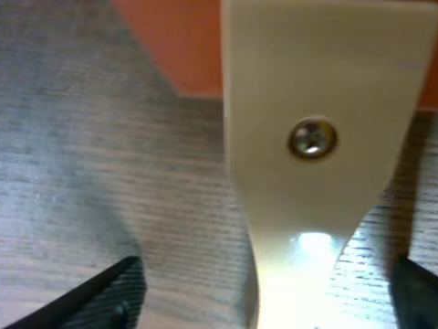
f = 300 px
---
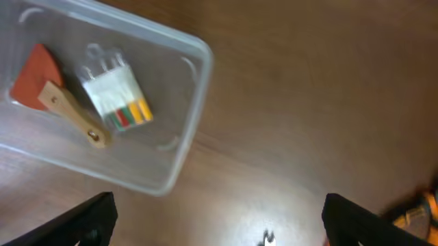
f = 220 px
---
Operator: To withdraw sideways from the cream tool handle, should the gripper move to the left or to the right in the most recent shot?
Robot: right
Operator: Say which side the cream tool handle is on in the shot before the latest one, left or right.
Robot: right
